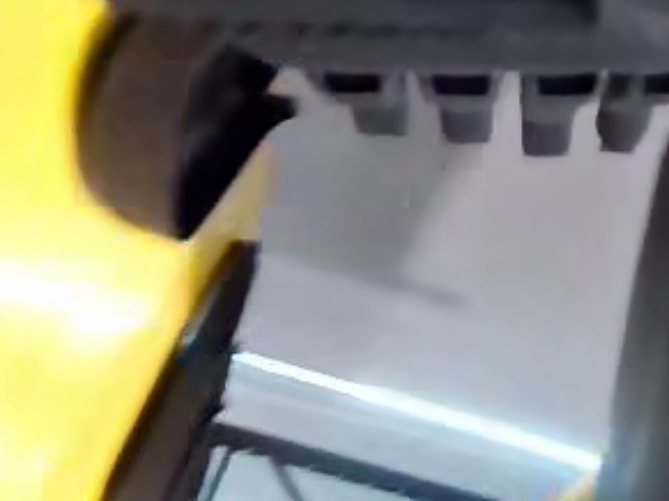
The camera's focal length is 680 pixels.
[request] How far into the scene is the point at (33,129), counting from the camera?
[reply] I'd say 0.114 meters.
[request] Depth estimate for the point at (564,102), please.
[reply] 0.120 meters or so.
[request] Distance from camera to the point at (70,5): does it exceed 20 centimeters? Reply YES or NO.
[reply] NO
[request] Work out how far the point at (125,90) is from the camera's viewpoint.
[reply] 0.122 meters.
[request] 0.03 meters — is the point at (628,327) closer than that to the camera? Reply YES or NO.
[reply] NO
